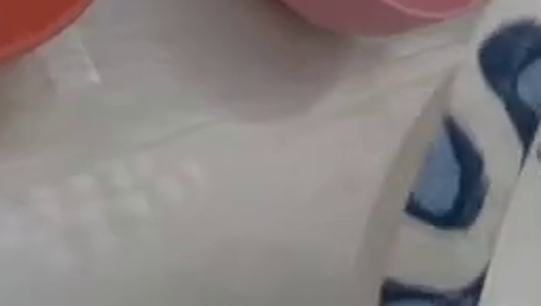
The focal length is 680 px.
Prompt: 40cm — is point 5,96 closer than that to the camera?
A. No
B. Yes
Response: B.

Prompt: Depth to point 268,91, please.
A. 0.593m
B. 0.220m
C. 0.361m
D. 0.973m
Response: C.

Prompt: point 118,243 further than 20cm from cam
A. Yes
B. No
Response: A.

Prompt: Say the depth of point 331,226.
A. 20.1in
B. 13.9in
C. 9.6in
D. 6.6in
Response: B.

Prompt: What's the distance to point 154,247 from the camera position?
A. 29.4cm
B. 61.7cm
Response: A.

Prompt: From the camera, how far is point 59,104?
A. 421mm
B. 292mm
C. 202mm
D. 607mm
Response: B.

